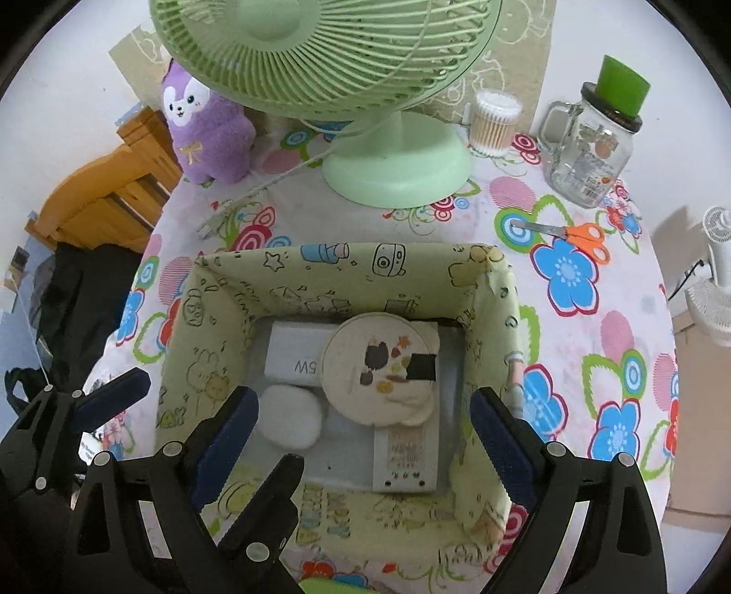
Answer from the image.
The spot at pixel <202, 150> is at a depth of 10.6 inches.
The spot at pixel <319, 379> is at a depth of 6.9 inches.
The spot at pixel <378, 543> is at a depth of 3.9 inches.
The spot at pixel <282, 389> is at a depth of 7.7 inches.
